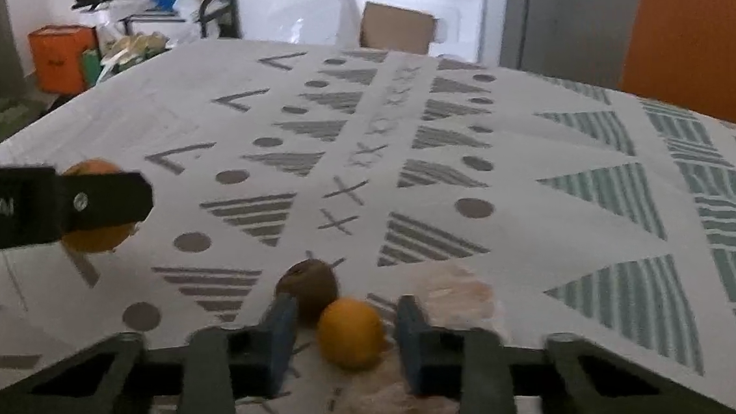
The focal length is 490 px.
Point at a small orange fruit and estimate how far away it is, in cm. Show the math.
Location: (351, 336)
Edge pixels: (351, 298), (351, 370)
Size in pixels = 370 − 298 = 72 px
True size ≈ 2.6 cm
Depth = focal length × true size / size in pixels = 490 × 2.6 / 72 = 17.7 cm
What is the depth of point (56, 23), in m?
2.12
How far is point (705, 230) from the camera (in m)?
0.22
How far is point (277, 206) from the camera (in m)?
0.24
